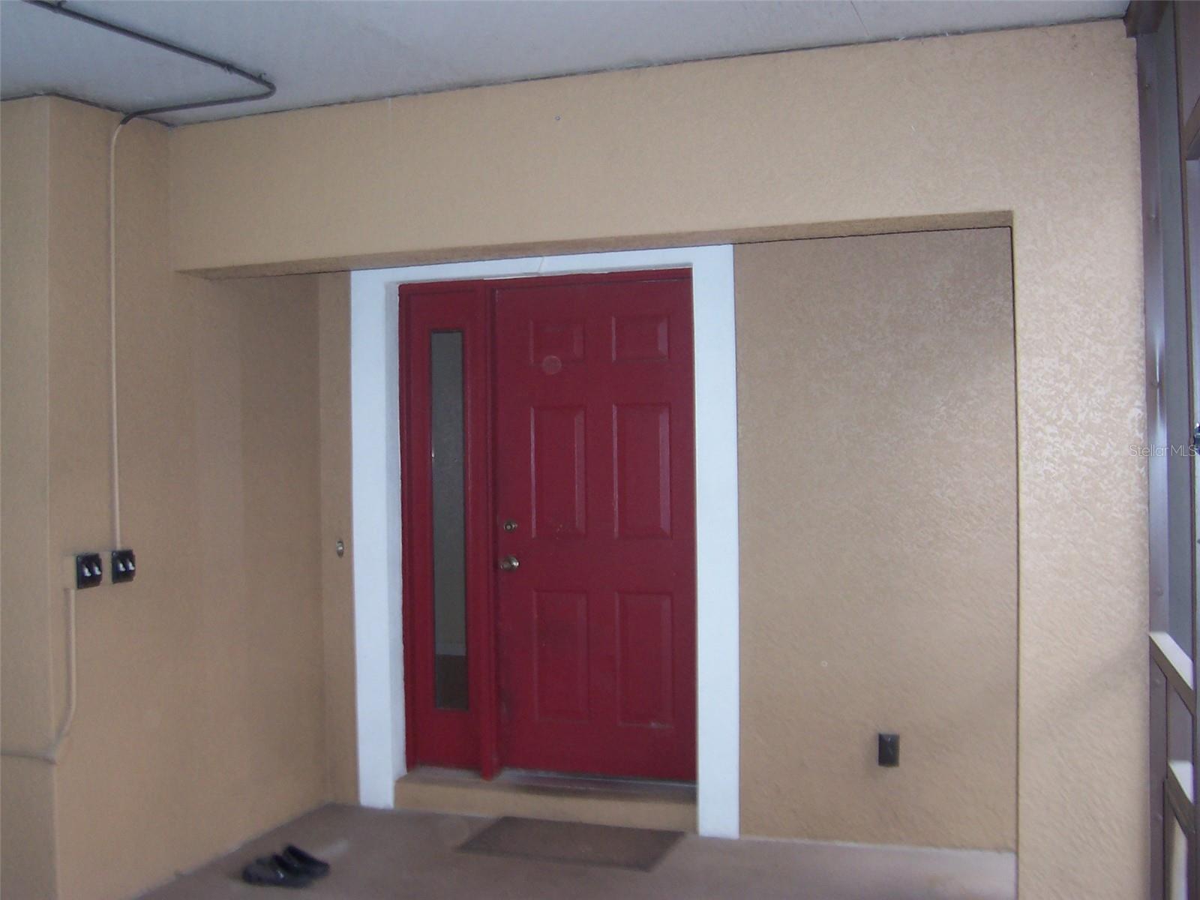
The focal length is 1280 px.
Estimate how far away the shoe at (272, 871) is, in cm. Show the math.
Edges: (240, 872), (312, 878)
Physical size across the line of sight ~ 25.2 cm
Size in the image = sqrt((312 - 240)**2 + (878 - 872)**2) = 72 px
Distance = focal length * physical size / size in the image = 1280 * 25.2 / 72 = 448.0 cm
